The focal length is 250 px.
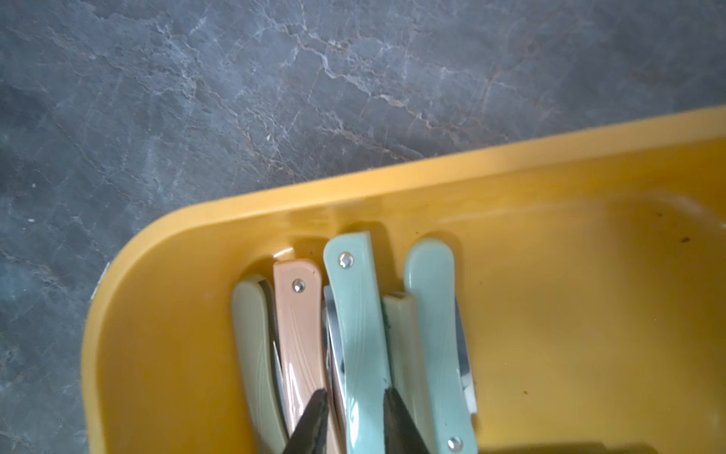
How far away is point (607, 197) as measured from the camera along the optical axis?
0.371 ft

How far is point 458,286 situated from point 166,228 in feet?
0.400

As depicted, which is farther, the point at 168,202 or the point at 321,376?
the point at 168,202

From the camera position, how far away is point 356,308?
0.114 meters

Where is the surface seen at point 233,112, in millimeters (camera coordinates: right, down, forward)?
(-68, -59, 141)

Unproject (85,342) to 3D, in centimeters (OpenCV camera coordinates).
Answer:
(-7.7, 3.1, 7.2)

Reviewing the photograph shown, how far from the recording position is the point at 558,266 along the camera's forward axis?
0.119m

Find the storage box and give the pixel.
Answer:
[392, 184]

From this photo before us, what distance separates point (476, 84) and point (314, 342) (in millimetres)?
138

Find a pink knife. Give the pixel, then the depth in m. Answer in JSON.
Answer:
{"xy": [299, 326], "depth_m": 0.117}

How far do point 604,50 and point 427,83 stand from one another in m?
0.079

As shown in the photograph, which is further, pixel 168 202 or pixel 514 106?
pixel 168 202

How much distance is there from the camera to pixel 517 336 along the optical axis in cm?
12.3

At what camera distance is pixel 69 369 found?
0.163 m

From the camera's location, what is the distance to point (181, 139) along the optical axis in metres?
0.146

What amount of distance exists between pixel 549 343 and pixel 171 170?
0.713 ft

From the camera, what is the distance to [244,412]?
119 millimetres

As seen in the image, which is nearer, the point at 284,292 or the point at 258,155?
the point at 284,292

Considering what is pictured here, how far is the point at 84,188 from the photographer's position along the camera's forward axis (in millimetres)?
156
